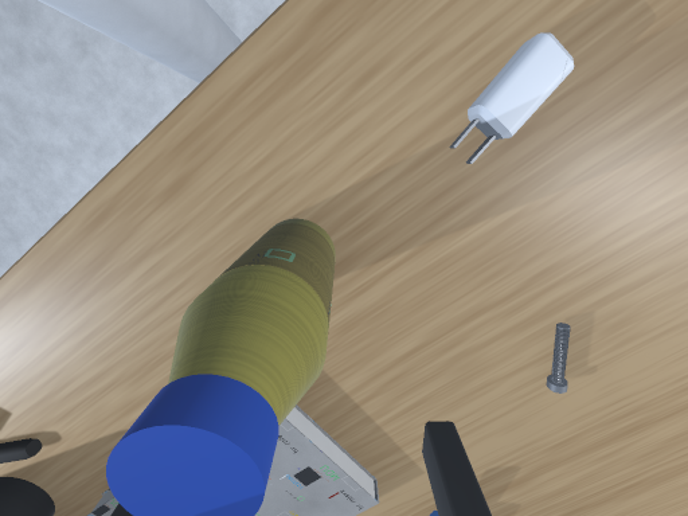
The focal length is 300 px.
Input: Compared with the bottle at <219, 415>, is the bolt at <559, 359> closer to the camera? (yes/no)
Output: No
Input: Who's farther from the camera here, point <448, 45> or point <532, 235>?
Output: It's point <532, 235>.
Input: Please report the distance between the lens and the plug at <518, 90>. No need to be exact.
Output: 6 in from the camera.
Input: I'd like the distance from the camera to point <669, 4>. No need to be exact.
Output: Maybe 6 in.
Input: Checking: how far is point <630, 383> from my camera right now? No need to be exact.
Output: It's roughly 9 in from the lens.
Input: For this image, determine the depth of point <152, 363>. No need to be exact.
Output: That's 9 in.
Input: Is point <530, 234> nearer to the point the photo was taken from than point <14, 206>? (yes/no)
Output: Yes
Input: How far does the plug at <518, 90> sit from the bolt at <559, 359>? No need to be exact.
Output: approx 7 in
